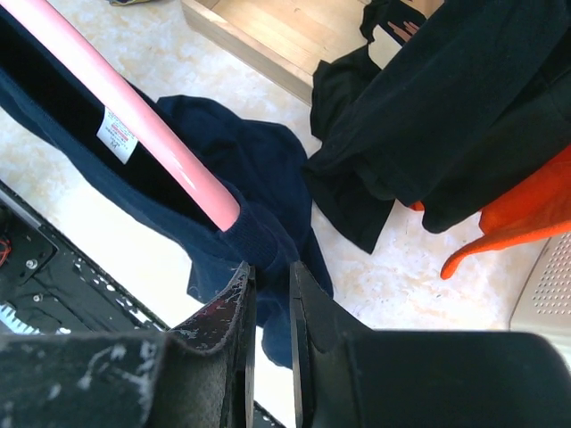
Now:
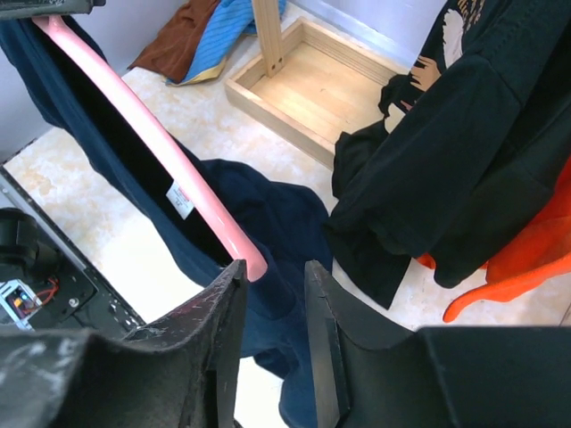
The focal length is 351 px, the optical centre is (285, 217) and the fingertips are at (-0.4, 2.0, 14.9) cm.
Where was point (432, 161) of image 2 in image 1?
[443, 97]
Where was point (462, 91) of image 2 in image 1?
[498, 0]
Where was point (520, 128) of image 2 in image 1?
[556, 53]
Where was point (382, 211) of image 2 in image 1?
[373, 156]
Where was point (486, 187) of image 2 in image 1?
[501, 127]
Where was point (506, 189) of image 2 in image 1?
[525, 129]
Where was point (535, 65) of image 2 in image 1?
out of view
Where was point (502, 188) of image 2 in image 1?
[521, 128]
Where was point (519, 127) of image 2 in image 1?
[555, 50]
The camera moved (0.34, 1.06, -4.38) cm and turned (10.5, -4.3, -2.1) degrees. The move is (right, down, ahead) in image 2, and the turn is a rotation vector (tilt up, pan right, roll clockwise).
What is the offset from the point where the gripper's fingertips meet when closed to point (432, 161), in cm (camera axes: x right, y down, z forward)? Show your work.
In image 1: (443, 97)
Lens distortion: small
With the camera's turn undone = (443, 97) rotated by (-10.5, 4.3, 2.1) degrees = (471, 168)
Disparity in x = 471 − 432 = 39 px
Pixels from centre = 471 − 285 = 186 px
Depth = (focal length × move right − pixels from centre × move ahead) / disparity = (351 × 0.34 − 186 × (-4.38)) / 39 = (119.34 − (-814.68)) / 39 = 934.02 / 39 = 23.9 cm
Right of the camera = (x − centre x) × depth / focal length = (432 − 285) × 23.9 / 351 = 10.0 cm
Down from the camera = (y − centre y) × depth / focal length = (161 − 217) × 23.9 / 351 = -3.8 cm
From the fingertips = (right, down, depth) − fingertips = (10.0, -3.8, 23.9) − (-0.4, 2.0, 14.9) = (10.4, -5.8, 9.0) cm
Would the fingertips close on that exact spot? no
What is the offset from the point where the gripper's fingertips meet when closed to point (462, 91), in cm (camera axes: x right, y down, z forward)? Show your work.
In image 1: (498, 0)
Lens distortion: small
With the camera's turn undone = (498, 0) rotated by (-10.5, 4.3, 2.1) degrees = (521, 81)
Disparity in x = 521 − 462 = 59 px
Pixels from centre = 521 − 285 = 236 px
Depth = (focal length × move right − pixels from centre × move ahead) / disparity = (351 × 0.34 − 236 × (-4.38)) / 59 = (119.34 − (-1033.68)) / 59 = 1153.02 / 59 = 19.5 cm
Right of the camera ≈ 10.0 cm
Down from the camera ≈ -7.1 cm
From the fingertips = (right, down, depth) − fingertips = (10.0, -7.1, 19.5) − (-0.4, 2.0, 14.9) = (10.4, -9.1, 4.6) cm
Would the fingertips close on that exact spot? no
